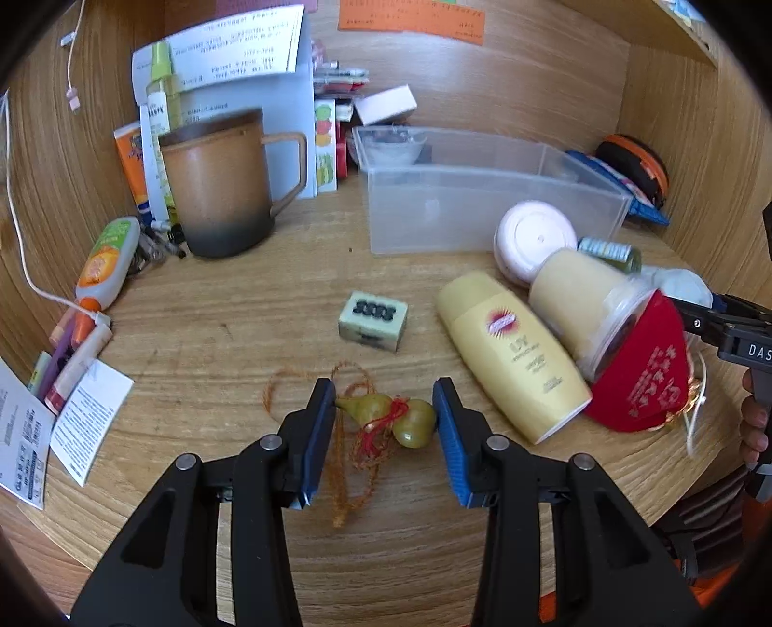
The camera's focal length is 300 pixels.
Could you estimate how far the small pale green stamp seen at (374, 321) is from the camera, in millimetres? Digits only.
157
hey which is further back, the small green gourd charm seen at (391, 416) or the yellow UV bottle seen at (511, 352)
yellow UV bottle
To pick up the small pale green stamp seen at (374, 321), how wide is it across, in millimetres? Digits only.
36
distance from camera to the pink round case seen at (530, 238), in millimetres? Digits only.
182
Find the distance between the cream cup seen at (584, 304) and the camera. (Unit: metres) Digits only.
0.131
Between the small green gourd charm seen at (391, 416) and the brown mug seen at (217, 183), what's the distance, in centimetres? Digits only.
19.5
